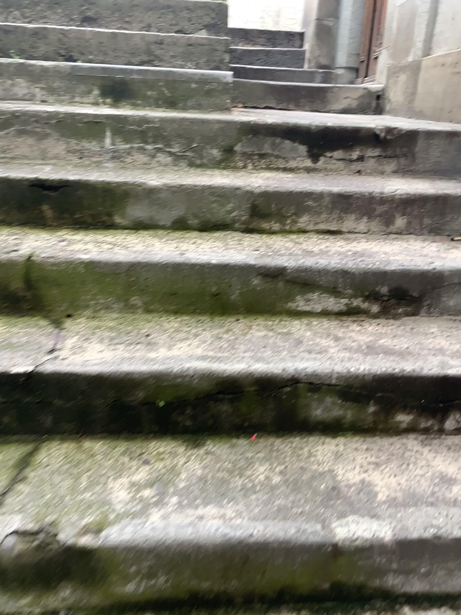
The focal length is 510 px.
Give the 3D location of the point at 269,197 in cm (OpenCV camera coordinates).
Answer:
(12, -33, 161)

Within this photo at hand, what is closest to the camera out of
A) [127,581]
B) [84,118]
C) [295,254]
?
[127,581]

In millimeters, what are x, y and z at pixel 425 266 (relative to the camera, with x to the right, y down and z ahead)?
(550, -96, 1436)

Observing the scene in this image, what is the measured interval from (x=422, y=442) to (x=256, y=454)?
1.29ft

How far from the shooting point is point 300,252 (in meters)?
1.48

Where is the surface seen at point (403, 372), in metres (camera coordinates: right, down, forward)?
(0.40, 0.16, 1.16)

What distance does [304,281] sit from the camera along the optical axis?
55.5 inches

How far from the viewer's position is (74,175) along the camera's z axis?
1594 mm

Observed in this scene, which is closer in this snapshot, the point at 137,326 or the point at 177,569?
the point at 177,569

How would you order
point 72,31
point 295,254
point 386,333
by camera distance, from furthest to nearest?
point 72,31 > point 295,254 > point 386,333

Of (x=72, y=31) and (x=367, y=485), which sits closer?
(x=367, y=485)

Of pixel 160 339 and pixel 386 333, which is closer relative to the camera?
pixel 160 339

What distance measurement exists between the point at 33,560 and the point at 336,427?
688mm

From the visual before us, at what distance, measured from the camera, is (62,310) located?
134 centimetres

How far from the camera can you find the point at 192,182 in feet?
5.16

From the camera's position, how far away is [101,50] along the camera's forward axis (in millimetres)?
2178

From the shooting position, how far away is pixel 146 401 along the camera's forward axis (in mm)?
1134

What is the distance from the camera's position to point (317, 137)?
1.85 meters

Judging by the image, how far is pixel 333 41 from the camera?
167 inches

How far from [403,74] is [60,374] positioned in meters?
2.56

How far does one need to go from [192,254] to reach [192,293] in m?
0.10

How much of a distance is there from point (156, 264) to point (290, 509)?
0.69 metres

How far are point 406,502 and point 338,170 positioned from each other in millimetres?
1147
